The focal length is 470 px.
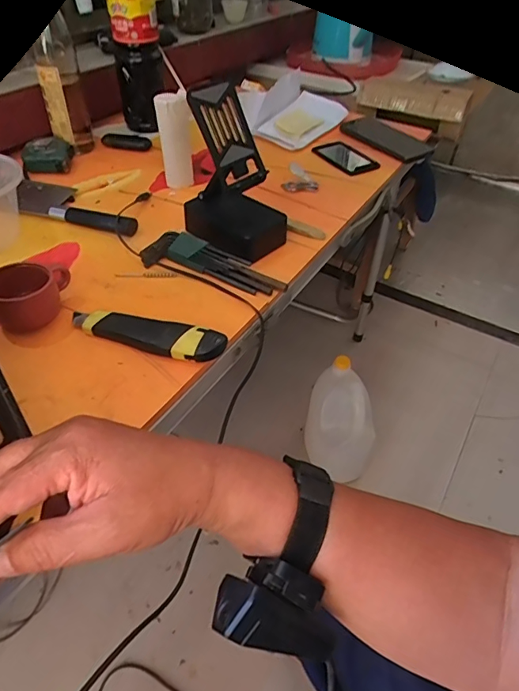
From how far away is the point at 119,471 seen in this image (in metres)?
0.245

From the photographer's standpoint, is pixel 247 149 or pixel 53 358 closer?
pixel 53 358

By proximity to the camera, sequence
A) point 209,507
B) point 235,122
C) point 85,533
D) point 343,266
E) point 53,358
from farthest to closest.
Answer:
point 343,266 → point 235,122 → point 53,358 → point 209,507 → point 85,533

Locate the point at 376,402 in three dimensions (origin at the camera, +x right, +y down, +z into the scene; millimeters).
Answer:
(286, 137, 1139)

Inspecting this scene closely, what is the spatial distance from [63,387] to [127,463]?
0.683 feet

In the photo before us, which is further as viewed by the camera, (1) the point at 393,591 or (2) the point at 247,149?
(2) the point at 247,149

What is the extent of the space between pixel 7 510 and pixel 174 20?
3.434 ft

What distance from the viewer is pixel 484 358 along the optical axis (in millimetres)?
1202

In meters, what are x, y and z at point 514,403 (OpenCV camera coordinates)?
(0.579, 0.132, 1.063)

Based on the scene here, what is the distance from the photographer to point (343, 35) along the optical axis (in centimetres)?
119.9

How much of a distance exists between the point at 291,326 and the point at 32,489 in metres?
1.071

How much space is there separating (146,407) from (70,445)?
168mm

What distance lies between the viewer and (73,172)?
741 mm

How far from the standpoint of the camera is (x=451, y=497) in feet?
3.146

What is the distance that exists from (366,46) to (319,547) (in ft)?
4.364

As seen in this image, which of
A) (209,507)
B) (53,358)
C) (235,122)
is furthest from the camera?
(235,122)

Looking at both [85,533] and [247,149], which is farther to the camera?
[247,149]

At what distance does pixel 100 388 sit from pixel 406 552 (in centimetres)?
28.6

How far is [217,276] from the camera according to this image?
0.542 metres

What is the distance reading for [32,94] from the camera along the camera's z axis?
69.7 centimetres

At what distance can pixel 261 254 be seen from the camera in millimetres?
574

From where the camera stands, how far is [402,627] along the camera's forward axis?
10.68 inches

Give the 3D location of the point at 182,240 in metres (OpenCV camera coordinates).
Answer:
(-0.094, -0.128, 0.571)
